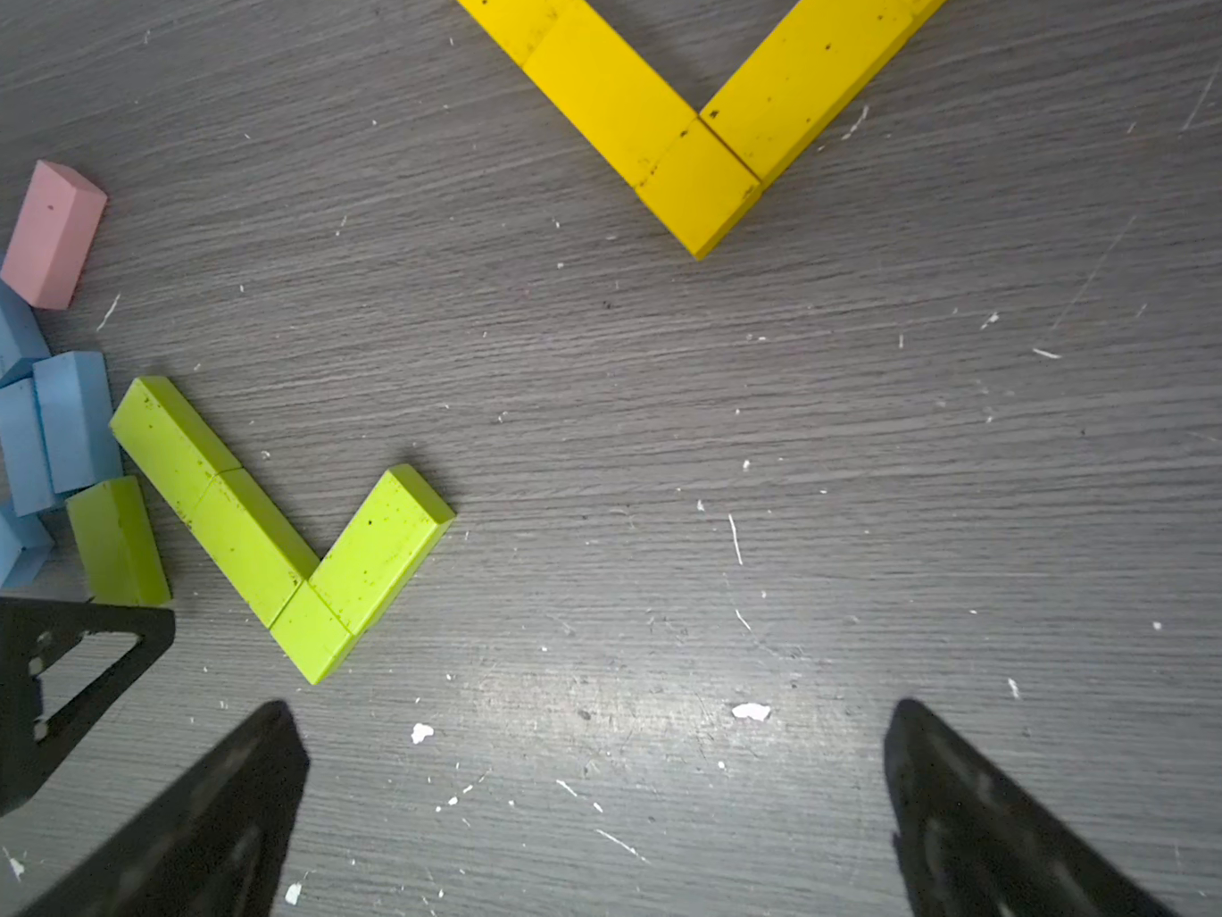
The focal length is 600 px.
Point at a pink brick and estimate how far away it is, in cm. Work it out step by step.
Location: (63, 200)
Edges: (29, 304), (75, 170)
Apparent size = √((75 - 29)² + (304 - 170)²) = 142 px
Real size ≈ 6.6 cm
Distance from the camera = focal length · real size / apparent size = 600 · 6.6 / 142 = 27.9 cm
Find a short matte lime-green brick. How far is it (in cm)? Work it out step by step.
Location: (177, 450)
Edges: (127, 393), (207, 487)
Apparent size = √((207 - 127)² + (487 - 393)²) = 123 px
Real size ≈ 5.9 cm
Distance from the camera = focal length · real size / apparent size = 600 · 5.9 / 123 = 28.8 cm
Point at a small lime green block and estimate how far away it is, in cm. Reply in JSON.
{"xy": [105, 509], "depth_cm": 28.2}
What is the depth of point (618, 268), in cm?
22.1
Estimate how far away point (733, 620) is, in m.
0.21
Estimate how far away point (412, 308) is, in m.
0.25
